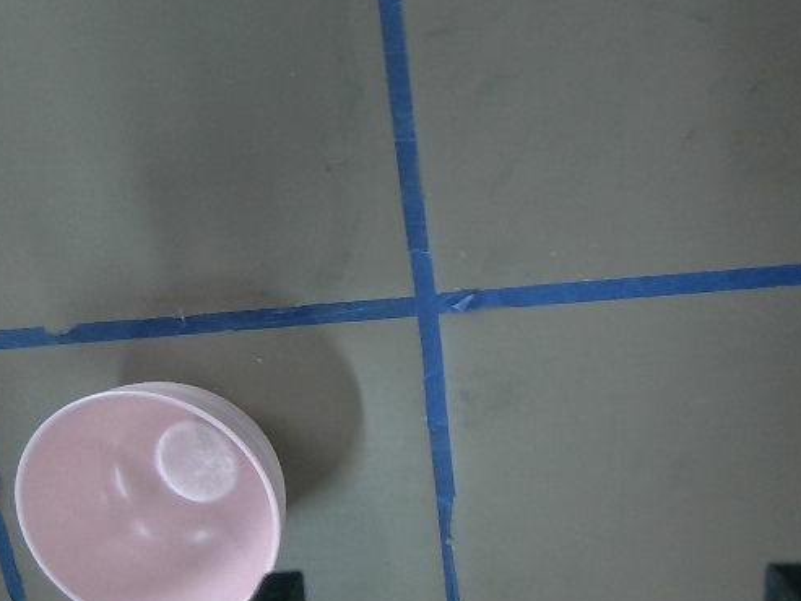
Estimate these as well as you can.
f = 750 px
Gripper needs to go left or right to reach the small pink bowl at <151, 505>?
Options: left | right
left
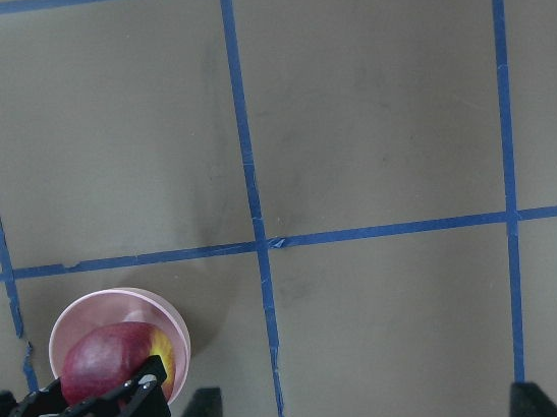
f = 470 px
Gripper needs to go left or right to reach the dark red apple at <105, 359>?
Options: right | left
left
